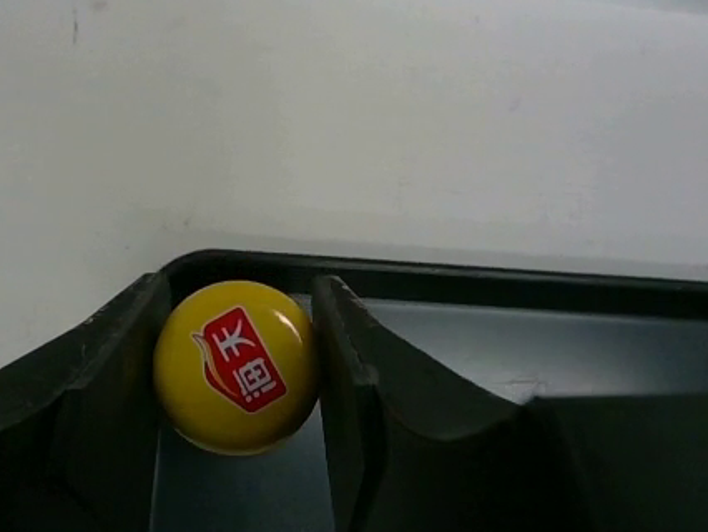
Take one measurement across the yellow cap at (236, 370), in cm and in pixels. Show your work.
Actual size ≈ 3.2 cm
Opposite edges: (236, 281), (236, 454)
Size in the image = 454 - 281 = 173 px
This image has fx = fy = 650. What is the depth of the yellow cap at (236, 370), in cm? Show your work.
Distance = focal length * actual size / size in the image = 650 * 3.2 / 173 = 12.0 cm
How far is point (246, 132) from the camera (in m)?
0.360
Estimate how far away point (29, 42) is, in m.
0.373
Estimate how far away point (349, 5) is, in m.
0.387
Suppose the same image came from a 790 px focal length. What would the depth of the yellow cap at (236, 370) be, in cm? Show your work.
Distance = focal length * actual size / size in the image = 790 * 3.2 / 173 = 14.6 cm
